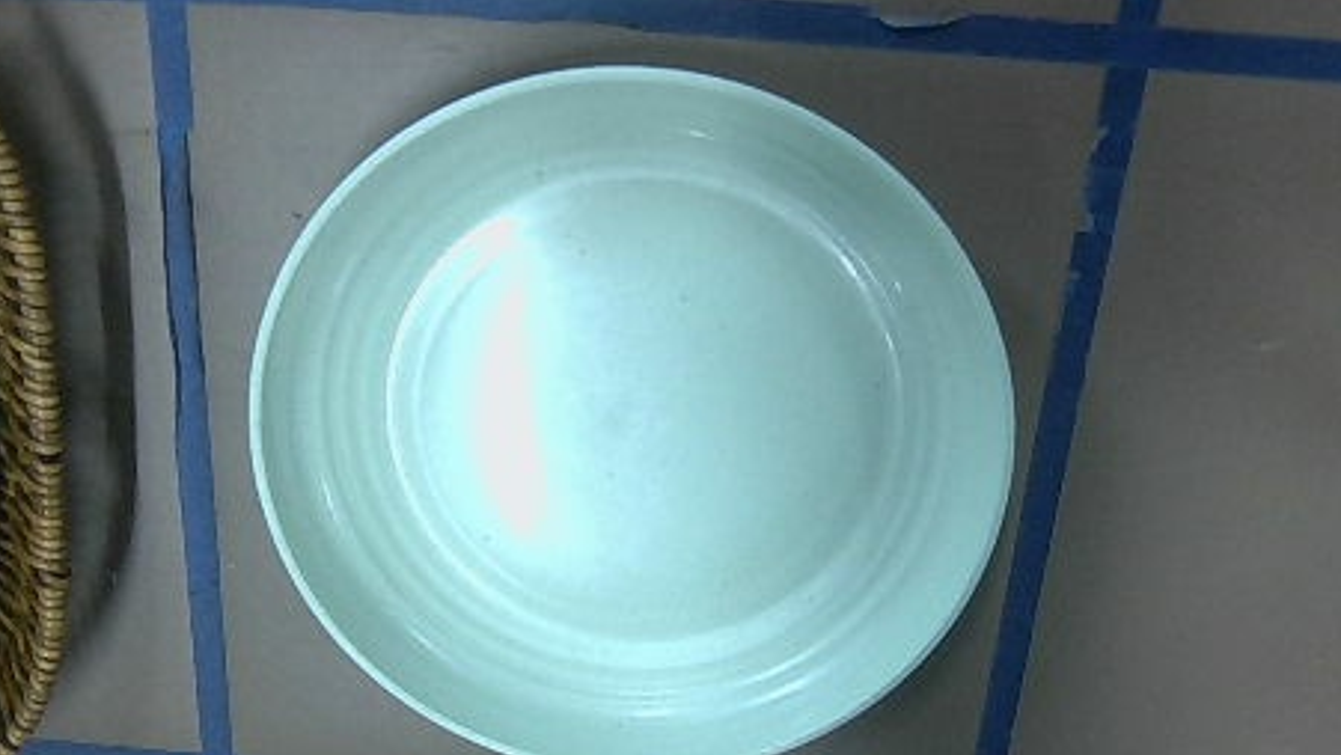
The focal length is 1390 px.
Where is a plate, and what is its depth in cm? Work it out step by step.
Location: (634, 423)
Opposite edges: (251, 422), (1015, 422)
Span in pixels = 1015 - 251 = 764 px
Actual span ~ 19.6 cm
Distance = focal length * actual span / span in pixels = 1390 * 19.6 / 764 = 35.7 cm
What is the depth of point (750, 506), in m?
0.384
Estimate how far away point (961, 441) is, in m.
0.363
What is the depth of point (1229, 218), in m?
0.352
